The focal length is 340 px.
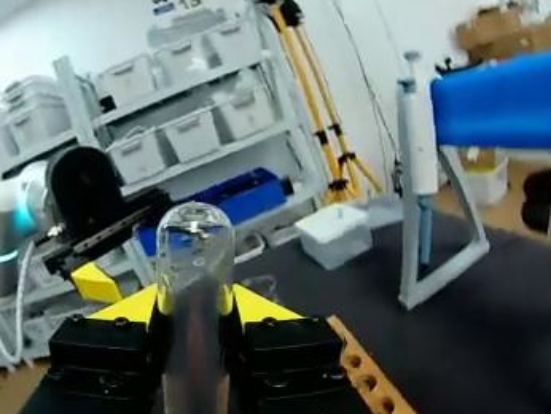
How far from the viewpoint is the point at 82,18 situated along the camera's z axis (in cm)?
188.4

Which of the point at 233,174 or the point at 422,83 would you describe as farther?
the point at 233,174

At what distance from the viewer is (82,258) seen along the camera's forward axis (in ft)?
0.772

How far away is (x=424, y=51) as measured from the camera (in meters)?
2.630

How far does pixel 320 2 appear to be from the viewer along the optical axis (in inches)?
90.70

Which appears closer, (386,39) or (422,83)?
(422,83)

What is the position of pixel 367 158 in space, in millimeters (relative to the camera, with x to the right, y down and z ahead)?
(748, -369, 2627)

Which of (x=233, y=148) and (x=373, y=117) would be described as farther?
(x=373, y=117)

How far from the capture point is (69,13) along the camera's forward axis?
184.7 centimetres

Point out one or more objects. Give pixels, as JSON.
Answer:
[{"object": "tube", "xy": [195, 370]}]

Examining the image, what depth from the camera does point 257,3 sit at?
1599 millimetres

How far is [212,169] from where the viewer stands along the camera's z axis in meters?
2.355

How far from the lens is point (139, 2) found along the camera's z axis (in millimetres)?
1973

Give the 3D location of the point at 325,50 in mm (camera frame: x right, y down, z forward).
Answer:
(433, -1178, 2379)

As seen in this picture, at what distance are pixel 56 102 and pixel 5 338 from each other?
1.894m

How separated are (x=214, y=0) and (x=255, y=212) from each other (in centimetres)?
158.7

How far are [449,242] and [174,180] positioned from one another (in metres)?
2.075

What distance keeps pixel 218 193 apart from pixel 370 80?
1520 millimetres
